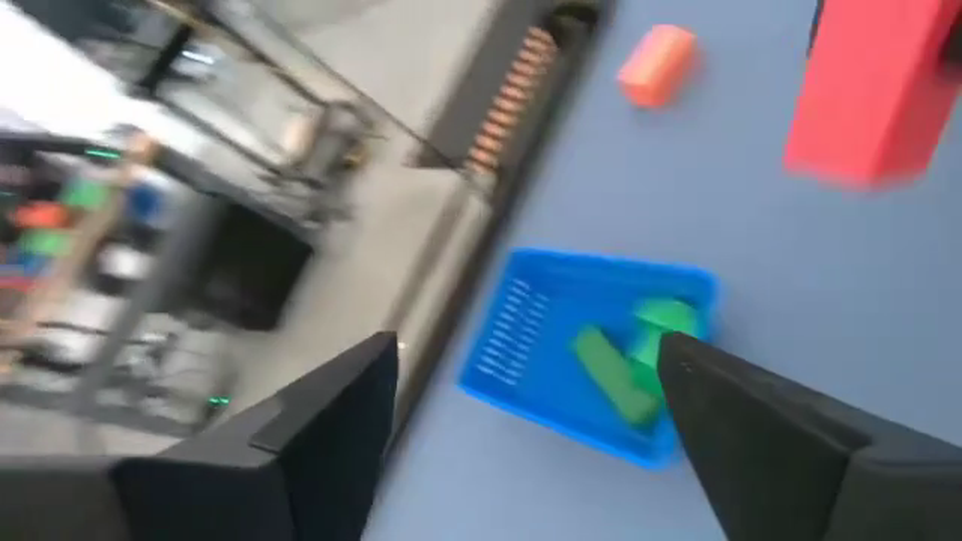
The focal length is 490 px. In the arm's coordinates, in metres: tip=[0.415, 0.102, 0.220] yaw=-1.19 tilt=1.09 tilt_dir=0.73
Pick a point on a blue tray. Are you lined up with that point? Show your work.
Blue tray: at (517, 338)
Where the gripper would land if it went straight down: (735, 517)
Error right in the picture ~ -0.116 m
Error up in the picture ~ 0.134 m
Picture right, in the arm's axes = (cos(yaw), sin(yaw)) = (cos(-1.19), sin(-1.19)) = (0.372, -0.928)
Picture up, in the arm's axes = (-sin(yaw), cos(yaw)) = (0.928, 0.372)
Move = error right * picture right + error up * picture up = -0.116 * (0.372, -0.928) + 0.134 * (0.928, 0.372) = (0.081, 0.157) m
New position = tip + move = (0.415, 0.102) + (0.081, 0.157) = (0.496, 0.259) m
Distance to move = sqrt(0.081**2 + 0.157**2) = 0.177 m
Lined up (within 0.02 m)? 0.177 >= 0.02, so no
